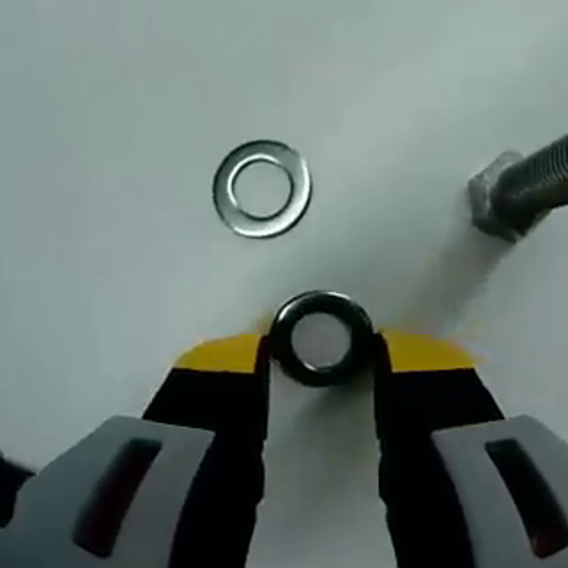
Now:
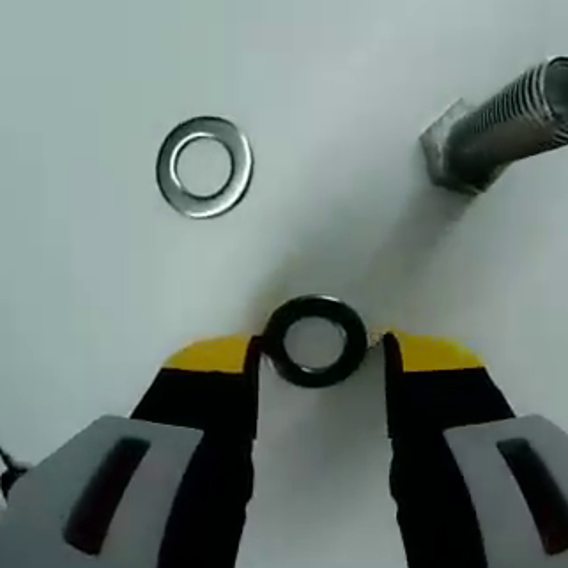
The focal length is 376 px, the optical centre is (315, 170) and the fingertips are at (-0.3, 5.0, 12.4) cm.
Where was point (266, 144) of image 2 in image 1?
[325, 174]
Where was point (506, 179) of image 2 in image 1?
[546, 225]
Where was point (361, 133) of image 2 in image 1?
[415, 172]
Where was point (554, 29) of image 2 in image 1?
out of view
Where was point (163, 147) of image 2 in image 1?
[223, 165]
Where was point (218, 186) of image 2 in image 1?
[275, 209]
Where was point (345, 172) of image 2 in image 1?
[398, 207]
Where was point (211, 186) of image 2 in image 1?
[267, 208]
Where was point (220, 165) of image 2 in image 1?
[278, 189]
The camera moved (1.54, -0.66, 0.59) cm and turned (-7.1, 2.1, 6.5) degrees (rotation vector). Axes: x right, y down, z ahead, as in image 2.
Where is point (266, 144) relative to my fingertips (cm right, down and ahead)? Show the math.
Match in image 1: (325, 174)
Lens distortion: small
Corrected for the turn = (325, 174) rotated by (7.1, -2.1, -6.5) degrees = (309, 127)
Parallax in x = 309 − 266 = 43 px
Pixels from centre = 309 − 315 = -6 px
Depth = (focal length × move right − pixels from centre × move ahead) / parallax = (376 × 1.54 − (-6) × 0.59) / 43 = (579.04 − (-3.54)) / 43 = 582.58 / 43 = 13.5 cm
Right of the camera = (x − centre x) × depth / focal length = (266 − 315) × 13.5 / 376 = -1.8 cm
Down from the camera = (y − centre y) × depth / focal length = (144 − 170) × 13.5 / 376 = -0.9 cm
Offset = (right, down, depth) − fingertips = (-1.8, -0.9, 13.5) − (-0.3, 5.0, 12.4) = (-1.5, -5.9, 1.1) cm
Between the fingers? no
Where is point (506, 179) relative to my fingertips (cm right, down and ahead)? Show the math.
Match in image 1: (546, 225)
Lens distortion: too large to triangulate
Depth ≈ 13.0 cm
Right of the camera ≈ 7.3 cm
Down from the camera ≈ 0.3 cm
Offset = (right, down, depth) − fingertips = (7.3, 0.3, 13.0) − (-0.3, 5.0, 12.4) = (7.6, -4.7, 0.6) cm
Between the fingers? no
